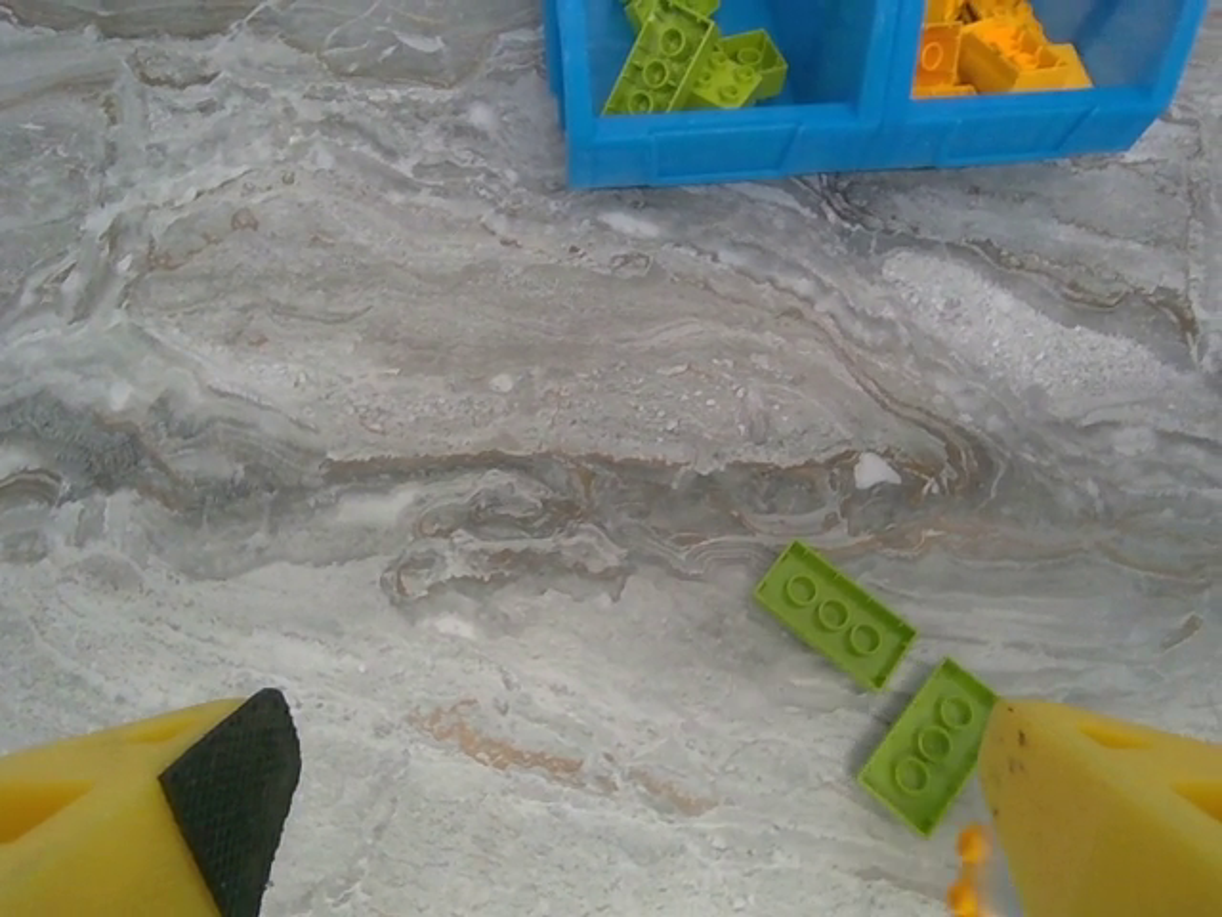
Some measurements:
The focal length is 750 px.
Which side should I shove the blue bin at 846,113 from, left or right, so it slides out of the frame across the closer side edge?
left
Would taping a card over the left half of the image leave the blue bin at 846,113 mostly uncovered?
yes
